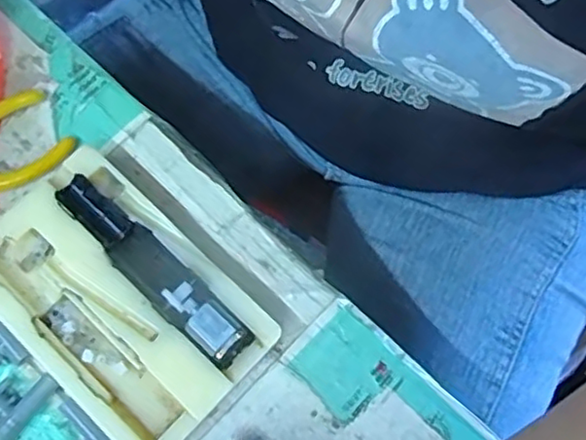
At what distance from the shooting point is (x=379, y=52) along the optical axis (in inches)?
10.09

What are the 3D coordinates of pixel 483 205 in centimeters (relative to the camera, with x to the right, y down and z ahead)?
(12.0, -0.9, 41.5)

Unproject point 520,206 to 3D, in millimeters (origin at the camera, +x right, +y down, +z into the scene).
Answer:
(144, -8, 417)

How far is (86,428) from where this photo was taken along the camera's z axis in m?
0.288

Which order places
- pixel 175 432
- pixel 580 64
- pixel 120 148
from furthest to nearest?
pixel 120 148, pixel 175 432, pixel 580 64

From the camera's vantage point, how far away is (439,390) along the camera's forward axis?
1.034 feet

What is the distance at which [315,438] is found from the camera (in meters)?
0.304

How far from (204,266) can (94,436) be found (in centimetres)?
9.3

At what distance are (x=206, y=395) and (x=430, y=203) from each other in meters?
0.210

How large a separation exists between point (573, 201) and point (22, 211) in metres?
0.340

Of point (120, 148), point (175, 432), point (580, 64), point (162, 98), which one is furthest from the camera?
point (162, 98)

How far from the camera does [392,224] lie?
1.403 feet

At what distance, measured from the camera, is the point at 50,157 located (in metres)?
0.330

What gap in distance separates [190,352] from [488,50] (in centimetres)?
17.8

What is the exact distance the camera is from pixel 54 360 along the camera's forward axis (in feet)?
0.942

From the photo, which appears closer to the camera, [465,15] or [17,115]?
[465,15]

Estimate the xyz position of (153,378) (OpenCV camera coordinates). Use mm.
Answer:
(-66, 74, 294)

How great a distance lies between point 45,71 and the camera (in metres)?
0.353

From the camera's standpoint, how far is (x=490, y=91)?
0.245 m

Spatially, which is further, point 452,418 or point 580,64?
point 452,418

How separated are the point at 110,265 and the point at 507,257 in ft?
0.793

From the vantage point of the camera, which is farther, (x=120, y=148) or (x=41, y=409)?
(x=120, y=148)

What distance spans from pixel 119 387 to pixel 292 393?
8.3 cm
